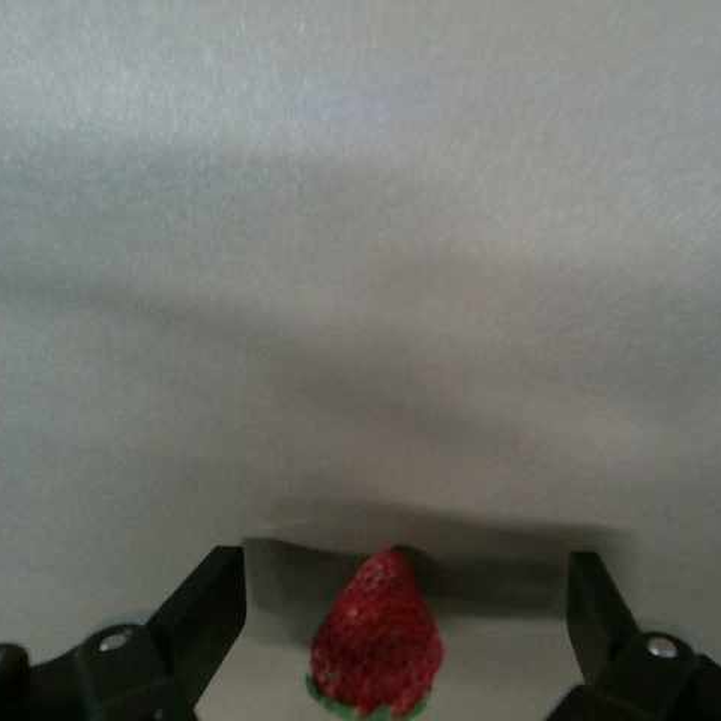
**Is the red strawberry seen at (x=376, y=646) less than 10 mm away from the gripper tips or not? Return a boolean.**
False

